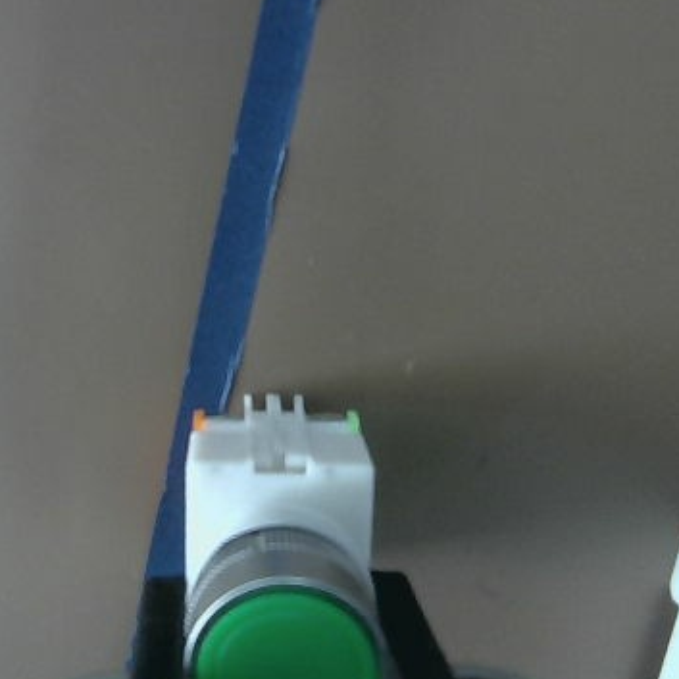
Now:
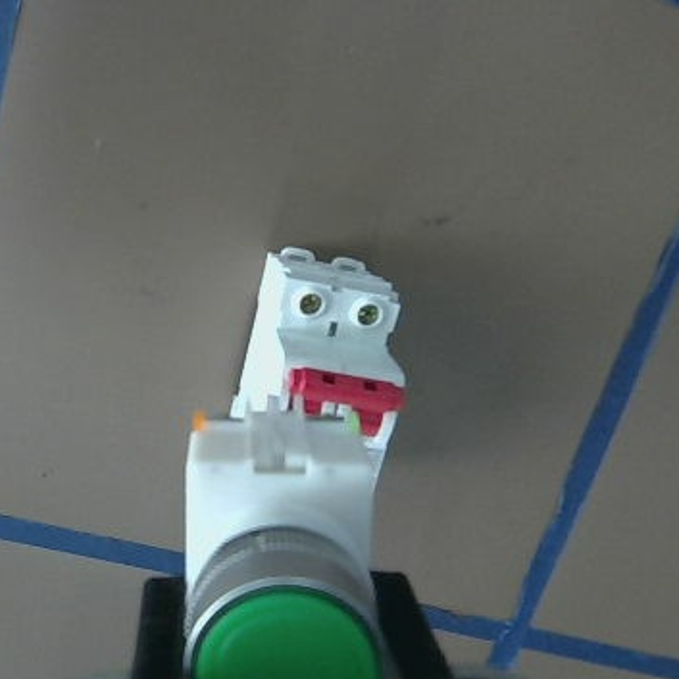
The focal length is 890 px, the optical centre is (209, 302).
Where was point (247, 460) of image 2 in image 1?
moved
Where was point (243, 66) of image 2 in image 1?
[659, 230]
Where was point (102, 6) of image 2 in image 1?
[425, 149]
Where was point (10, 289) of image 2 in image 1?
hidden
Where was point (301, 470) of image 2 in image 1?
moved
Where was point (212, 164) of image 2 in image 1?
[601, 389]
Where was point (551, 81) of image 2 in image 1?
out of view
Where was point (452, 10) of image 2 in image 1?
out of view
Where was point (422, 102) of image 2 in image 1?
out of view
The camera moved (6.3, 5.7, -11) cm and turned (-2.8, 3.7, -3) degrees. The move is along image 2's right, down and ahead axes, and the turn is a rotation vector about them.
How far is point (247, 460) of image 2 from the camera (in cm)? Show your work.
Match in image 1: it moved, so can't triangulate
Depth ≈ 14.9 cm
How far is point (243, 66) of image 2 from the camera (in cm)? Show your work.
Match in image 1: (659, 230)
Lens distortion: small
Without the rotation = (659, 230) rotated by (2.8, -3.7, 3) degrees = (595, 210)
Disparity in x = 595 - 243 = 352 px
Pixels from centre = 595 - 209 = 386 px
Depth = (focal length · move right - pixels from centre · move ahead) / disparity = (890 · 6.3 - 386 · (-11)) / 352 = (5607 - (-4246)) / 352 = 9853 / 352 = 28.0 cm
